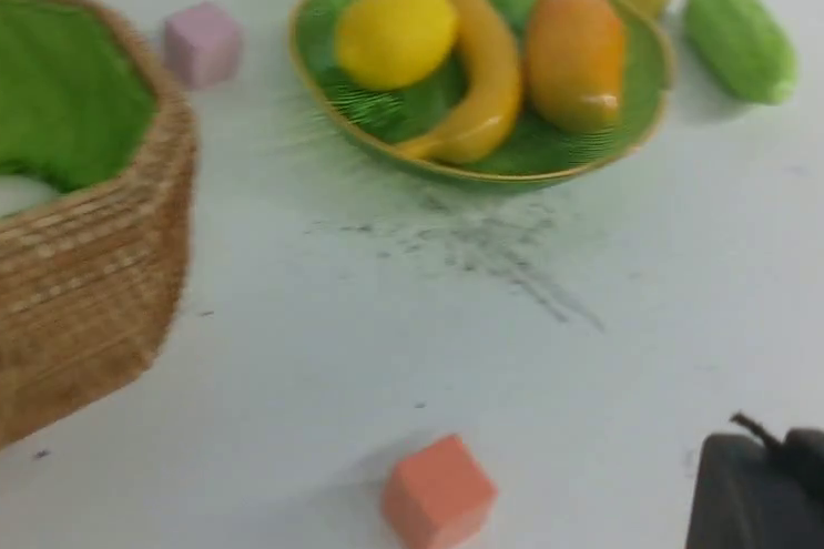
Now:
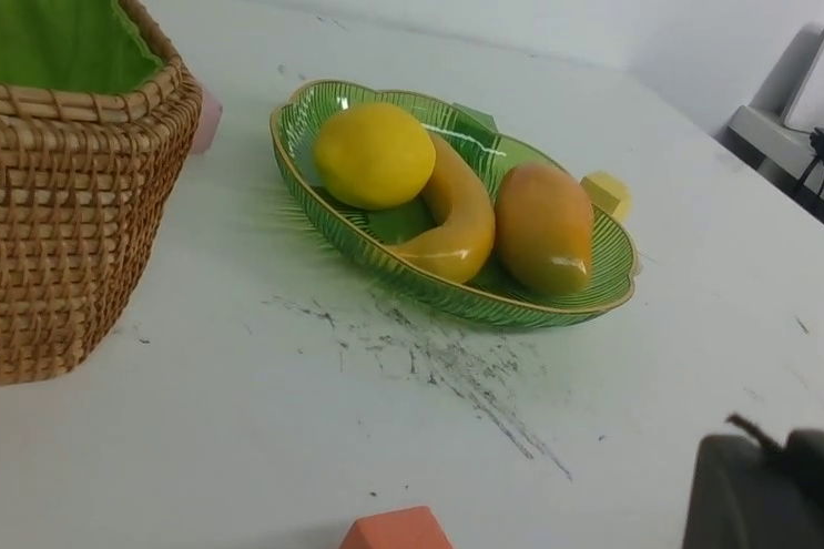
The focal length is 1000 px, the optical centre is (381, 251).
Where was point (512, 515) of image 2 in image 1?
[549, 390]
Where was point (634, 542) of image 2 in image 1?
[666, 386]
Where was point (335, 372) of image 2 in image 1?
[379, 288]
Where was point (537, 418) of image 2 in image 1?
[572, 278]
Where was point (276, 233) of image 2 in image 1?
[310, 147]
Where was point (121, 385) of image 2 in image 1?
[198, 360]
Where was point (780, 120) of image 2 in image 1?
out of view
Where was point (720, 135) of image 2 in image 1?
out of view
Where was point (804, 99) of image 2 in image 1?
out of view
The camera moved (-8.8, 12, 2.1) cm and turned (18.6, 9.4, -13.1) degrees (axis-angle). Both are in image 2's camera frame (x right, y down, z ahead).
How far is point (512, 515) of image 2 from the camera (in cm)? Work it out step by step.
In image 1: (549, 390)
Lens distortion: small
With the camera's turn undone = (549, 390) rotated by (-18.6, -9.4, 13.1) degrees = (314, 764)
Parallax in y = 764 - 515 = 249 px
Pixels from centre = 764 - 251 = 513 px
Depth = (focal length × move down - pixels from centre × move ahead) / parallax = (1000 × 12 - 513 × 2.1) / 249 = (12000 - 1077.3) / 249 = 10922.7 / 249 = 43.9 cm
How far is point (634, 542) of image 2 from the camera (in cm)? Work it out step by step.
In image 1: (666, 386)
Lens distortion: small
With the camera's turn undone = (666, 386) rotated by (-18.6, -9.4, 13.1) degrees = (437, 782)
Parallax in y = 782 - 542 = 240 px
Pixels from centre = 782 - 251 = 531 px
Depth = (focal length × move down - pixels from centre × move ahead) / parallax = (1000 × 12 - 531 × 2.1) / 240 = (12000 - 1115.1) / 240 = 10884.9 / 240 = 45.4 cm
